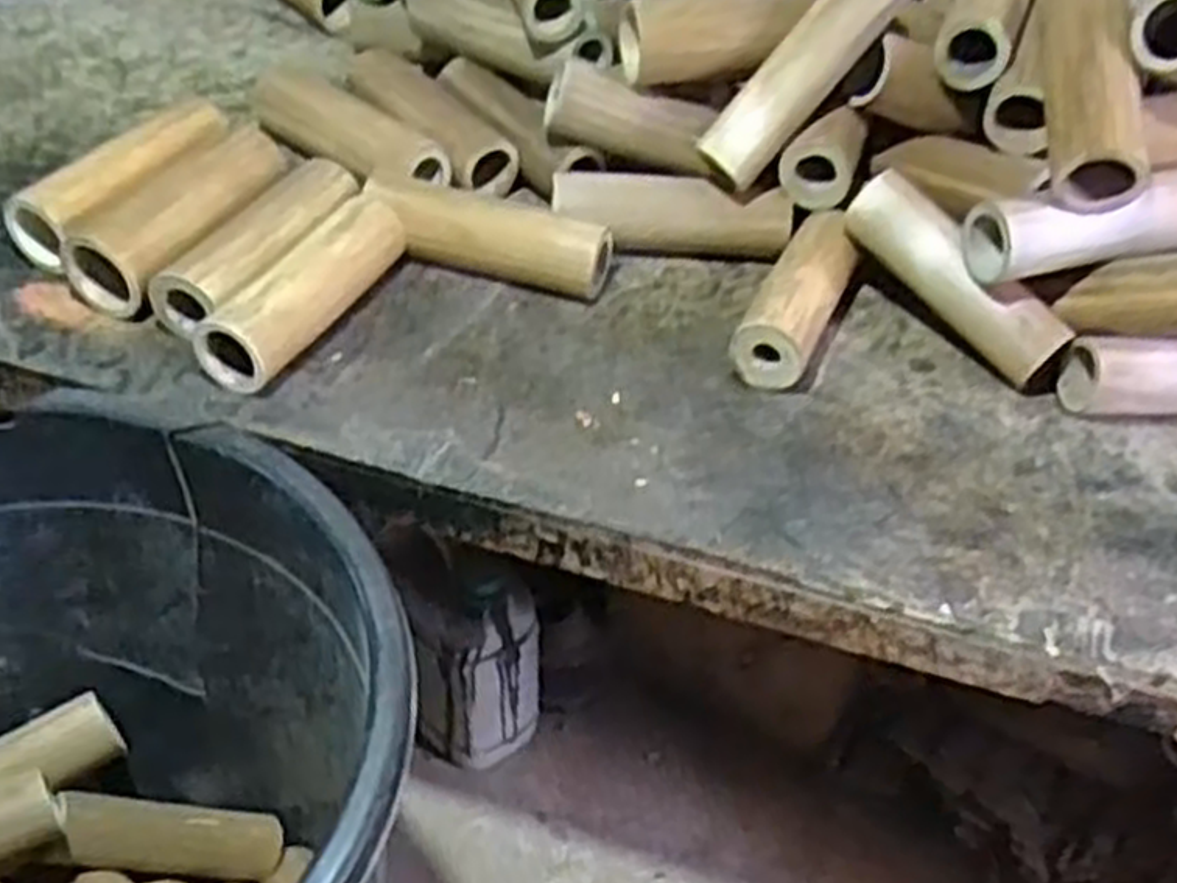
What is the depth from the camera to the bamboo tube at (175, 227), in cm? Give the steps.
Edges: (254, 124), (80, 299)
Real size across the view ≈ 17.4 cm
Size in the image = √((254 - 80)² + (299 - 124)²) = 247 px
Focal length ≈ 1180 px
Depth = focal length · real size / size in the image = 1180 · 17.4 / 247 = 83.1 cm
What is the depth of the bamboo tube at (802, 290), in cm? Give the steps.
Edges: (844, 213), (750, 387)
Real size across the view ≈ 14.2 cm
Size in the image = √((844 - 750)² + (387 - 213)²) = 198 px
Depth = focal length · real size / size in the image = 1180 · 14.2 / 198 = 84.6 cm
